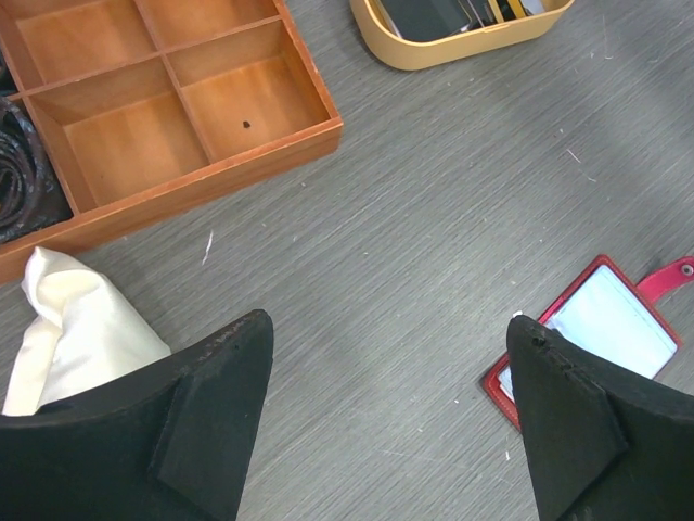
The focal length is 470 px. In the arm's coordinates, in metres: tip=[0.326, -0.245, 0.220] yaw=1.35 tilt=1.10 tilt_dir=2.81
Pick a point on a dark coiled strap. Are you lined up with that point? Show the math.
Dark coiled strap: at (1, 200)
Where the gripper would land if it went straight down: (334, 346)
Error right in the picture ≈ -0.207 m
Error up in the picture ≈ 0.084 m
Picture right, in the arm's axes = (cos(yaw), sin(yaw)) = (cos(1.35), sin(1.35)) = (0.219, 0.976)
Picture up, in the arm's axes = (-sin(yaw), cos(yaw)) = (-0.976, 0.219)
Move = error right × picture right + error up × picture up = -0.207 × (0.219, 0.976) + 0.084 × (-0.976, 0.219) = (-0.127, -0.184) m
Goal = tip + move = (0.326, -0.245) + (-0.127, -0.184) = (0.199, -0.429) m
Distance to move = √((-0.127)² + (-0.184)²) = 0.224 m
Lined up (within 0.02 m)? 0.224 ≥ 0.02, so no
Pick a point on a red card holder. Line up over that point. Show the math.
Red card holder: at (681, 271)
Where the gripper would land if it went straight down: (334, 346)
Error right in the picture ≈ 0.283 m
Error up in the picture ≈ 0.063 m
Picture right, in the arm's axes = (cos(yaw), sin(yaw)) = (cos(1.35), sin(1.35)) = (0.219, 0.976)
Picture up, in the arm's axes = (-sin(yaw), cos(yaw)) = (-0.976, 0.219)
Move = error right × picture right + error up × picture up = 0.283 × (0.219, 0.976) + 0.063 × (-0.976, 0.219) = (0.000, 0.290) m
Goal = tip + move = (0.326, -0.245) + (0.000, 0.290) = (0.326, 0.045) m
Distance to move = √(0.000² + 0.290²) = 0.290 m
Lined up to begin with (within 0.02 m)? 0.290 ≥ 0.02, so no
